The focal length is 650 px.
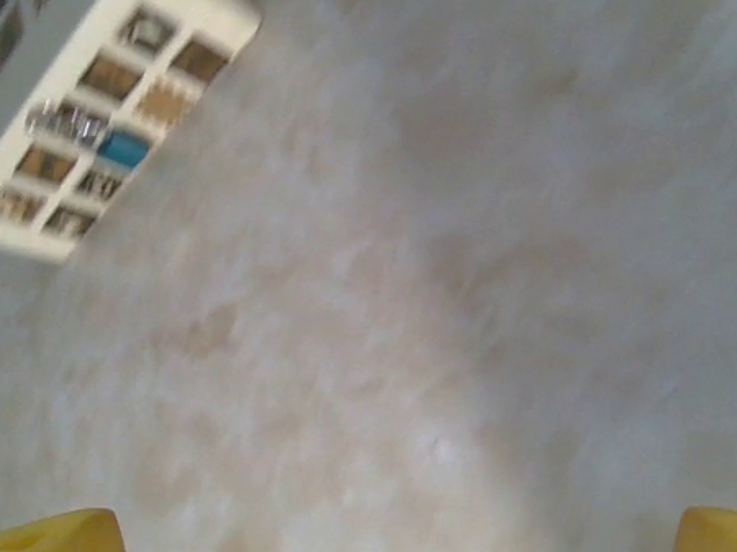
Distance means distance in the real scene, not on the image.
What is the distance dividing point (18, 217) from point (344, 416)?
0.282 meters

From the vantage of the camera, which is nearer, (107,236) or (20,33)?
(20,33)

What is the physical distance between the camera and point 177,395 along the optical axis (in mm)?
363

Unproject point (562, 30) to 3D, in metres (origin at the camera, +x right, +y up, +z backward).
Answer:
(0.079, 0.100, -0.261)

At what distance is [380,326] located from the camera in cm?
28.5

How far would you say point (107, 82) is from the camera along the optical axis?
379 mm

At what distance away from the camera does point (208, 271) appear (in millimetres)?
370

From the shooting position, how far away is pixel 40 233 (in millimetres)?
450

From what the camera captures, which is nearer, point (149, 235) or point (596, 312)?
point (596, 312)

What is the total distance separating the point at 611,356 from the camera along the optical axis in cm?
21.9

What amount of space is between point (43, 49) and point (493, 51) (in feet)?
0.823

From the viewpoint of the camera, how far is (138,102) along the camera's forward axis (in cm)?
39.9

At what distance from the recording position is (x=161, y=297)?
392mm

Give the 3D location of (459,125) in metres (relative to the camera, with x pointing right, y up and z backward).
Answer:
(0.040, 0.066, -0.283)

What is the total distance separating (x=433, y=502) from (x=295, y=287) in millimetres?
127

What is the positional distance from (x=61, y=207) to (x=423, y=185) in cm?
27.5

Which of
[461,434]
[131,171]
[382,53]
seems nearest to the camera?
[461,434]

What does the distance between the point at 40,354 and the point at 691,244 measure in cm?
43.7

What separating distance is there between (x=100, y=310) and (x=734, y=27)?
0.387 meters

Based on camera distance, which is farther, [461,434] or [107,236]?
[107,236]

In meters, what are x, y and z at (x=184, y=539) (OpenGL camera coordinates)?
(-0.096, -0.137, -0.333)

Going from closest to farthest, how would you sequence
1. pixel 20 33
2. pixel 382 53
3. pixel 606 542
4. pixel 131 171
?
pixel 606 542 < pixel 382 53 < pixel 20 33 < pixel 131 171

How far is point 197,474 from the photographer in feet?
1.108
